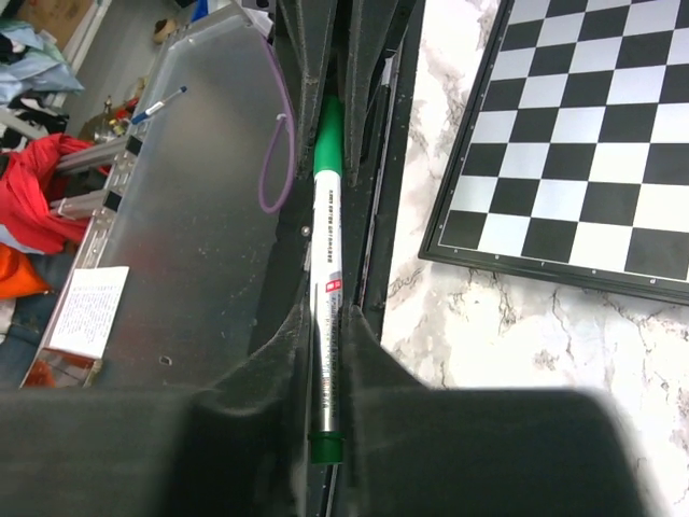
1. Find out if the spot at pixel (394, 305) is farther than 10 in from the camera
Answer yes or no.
yes
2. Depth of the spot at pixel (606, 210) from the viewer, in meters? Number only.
0.317
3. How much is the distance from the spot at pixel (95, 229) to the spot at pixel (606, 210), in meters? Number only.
0.786
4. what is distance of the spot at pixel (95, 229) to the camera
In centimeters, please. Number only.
75.6
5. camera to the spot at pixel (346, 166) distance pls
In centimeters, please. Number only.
17.6
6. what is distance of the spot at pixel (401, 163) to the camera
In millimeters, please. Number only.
467
